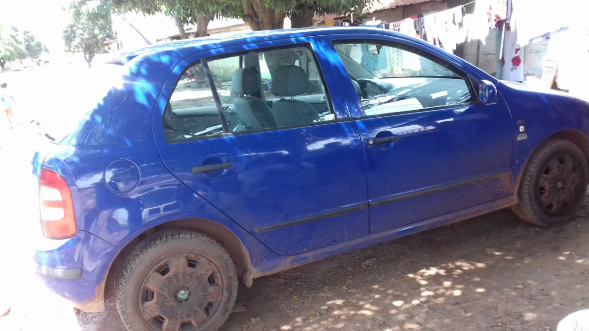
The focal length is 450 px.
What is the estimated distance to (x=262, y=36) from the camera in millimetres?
2823

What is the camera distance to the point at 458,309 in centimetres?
277

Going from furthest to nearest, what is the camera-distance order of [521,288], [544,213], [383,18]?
[383,18], [544,213], [521,288]

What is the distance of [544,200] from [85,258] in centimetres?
335

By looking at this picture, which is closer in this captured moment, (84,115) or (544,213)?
(84,115)

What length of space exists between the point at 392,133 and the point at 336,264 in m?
1.21

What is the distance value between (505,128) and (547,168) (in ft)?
1.97

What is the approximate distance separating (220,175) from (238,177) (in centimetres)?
10

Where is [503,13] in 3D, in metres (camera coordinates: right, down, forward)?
(3.38, -2.46, 7.18)

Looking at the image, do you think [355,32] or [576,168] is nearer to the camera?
[355,32]

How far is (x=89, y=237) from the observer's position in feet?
7.60

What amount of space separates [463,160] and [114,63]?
2.39 metres

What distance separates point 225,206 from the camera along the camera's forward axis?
2.54 meters

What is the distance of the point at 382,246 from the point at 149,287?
6.52ft

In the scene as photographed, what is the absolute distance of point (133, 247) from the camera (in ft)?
8.13

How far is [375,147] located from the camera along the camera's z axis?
9.34 ft

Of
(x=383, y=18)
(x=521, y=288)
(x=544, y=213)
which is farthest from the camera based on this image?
(x=383, y=18)

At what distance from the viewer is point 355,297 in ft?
9.97

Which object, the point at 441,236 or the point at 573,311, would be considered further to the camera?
the point at 441,236

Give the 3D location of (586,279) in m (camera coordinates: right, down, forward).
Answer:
(1.94, 0.76, 2.94)

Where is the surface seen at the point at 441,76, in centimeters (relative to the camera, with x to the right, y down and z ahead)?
(113, -68, 339)

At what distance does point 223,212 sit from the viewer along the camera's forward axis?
254 centimetres

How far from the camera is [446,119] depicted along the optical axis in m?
3.07
